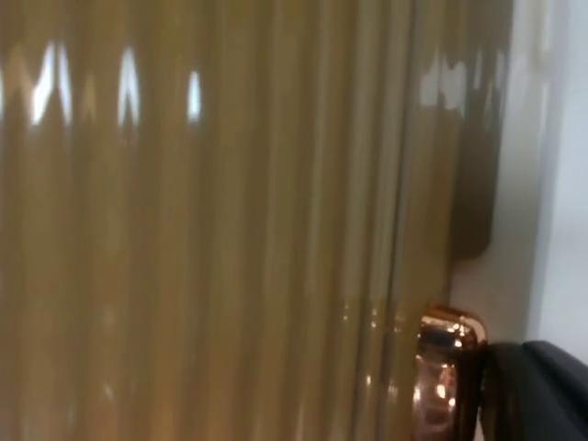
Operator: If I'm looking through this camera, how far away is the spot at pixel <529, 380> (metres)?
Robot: around 0.099 meters
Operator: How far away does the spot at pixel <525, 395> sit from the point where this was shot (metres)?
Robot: around 0.094 meters
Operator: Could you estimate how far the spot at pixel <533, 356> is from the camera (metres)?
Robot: around 0.110 meters
